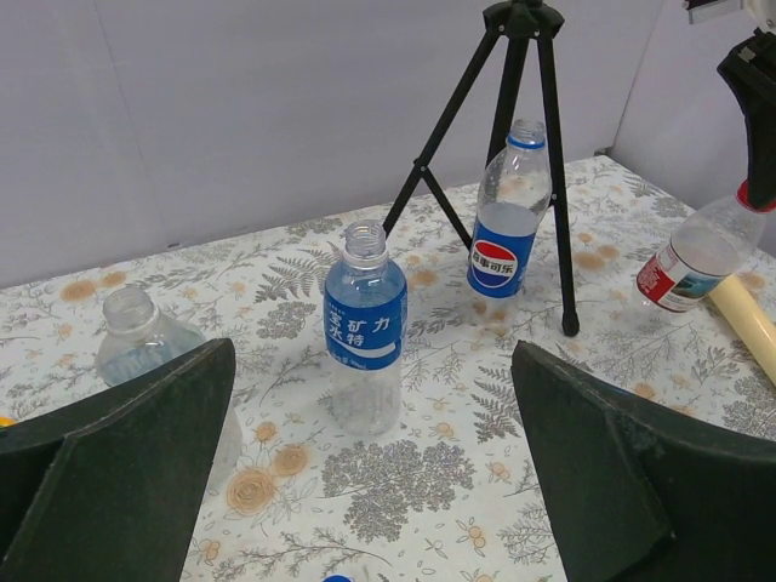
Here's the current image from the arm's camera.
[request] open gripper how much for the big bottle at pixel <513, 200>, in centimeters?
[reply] 5.4 cm
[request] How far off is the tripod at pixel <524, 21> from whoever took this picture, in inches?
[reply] 15.6 in
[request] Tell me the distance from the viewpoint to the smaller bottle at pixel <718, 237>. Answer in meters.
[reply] 0.422 m
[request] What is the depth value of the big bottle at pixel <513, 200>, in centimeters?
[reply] 40.9 cm
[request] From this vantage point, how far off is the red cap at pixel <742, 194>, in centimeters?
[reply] 39.7 cm
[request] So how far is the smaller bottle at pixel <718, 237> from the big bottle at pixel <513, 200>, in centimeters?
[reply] 19.2 cm
